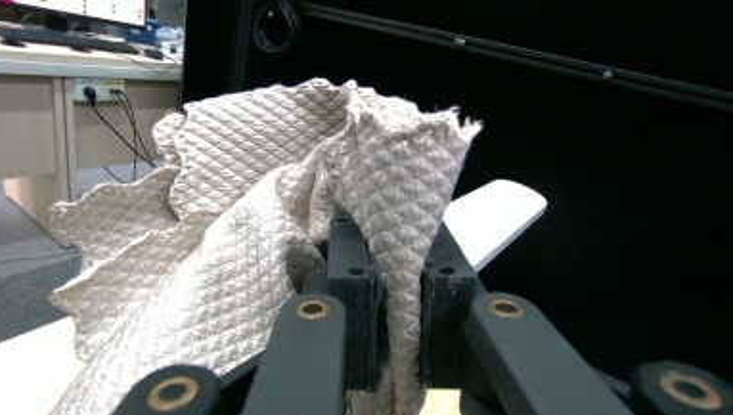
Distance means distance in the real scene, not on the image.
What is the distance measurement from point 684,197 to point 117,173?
7.856 feet

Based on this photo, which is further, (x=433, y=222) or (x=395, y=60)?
(x=395, y=60)

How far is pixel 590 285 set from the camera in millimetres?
1100

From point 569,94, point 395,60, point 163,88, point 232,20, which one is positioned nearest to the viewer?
point 569,94

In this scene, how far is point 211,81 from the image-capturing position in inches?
57.73

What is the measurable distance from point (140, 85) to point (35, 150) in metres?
0.430

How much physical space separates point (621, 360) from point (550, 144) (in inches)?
23.38

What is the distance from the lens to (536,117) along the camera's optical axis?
109.0 centimetres

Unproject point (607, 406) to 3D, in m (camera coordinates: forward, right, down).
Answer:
(0.051, 0.030, 0.024)

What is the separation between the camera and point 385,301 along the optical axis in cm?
8.6

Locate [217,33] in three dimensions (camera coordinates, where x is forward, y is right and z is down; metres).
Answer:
(1.402, -0.511, -0.595)

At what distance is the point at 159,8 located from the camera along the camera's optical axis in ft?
13.420

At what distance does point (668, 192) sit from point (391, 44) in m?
0.817

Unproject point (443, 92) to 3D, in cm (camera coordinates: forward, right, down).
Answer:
(120.4, 21.8, -32.9)

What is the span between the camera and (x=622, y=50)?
38.52 inches

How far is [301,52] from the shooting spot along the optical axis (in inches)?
55.81

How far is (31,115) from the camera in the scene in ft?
4.353

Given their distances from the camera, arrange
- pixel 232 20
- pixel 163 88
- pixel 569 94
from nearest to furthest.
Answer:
pixel 569 94 < pixel 232 20 < pixel 163 88

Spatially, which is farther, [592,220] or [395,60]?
[395,60]

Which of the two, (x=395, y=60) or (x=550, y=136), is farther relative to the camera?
(x=395, y=60)

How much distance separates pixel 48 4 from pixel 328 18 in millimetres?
1104

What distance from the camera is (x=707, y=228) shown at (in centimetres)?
95.8

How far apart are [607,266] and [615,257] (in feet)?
0.101
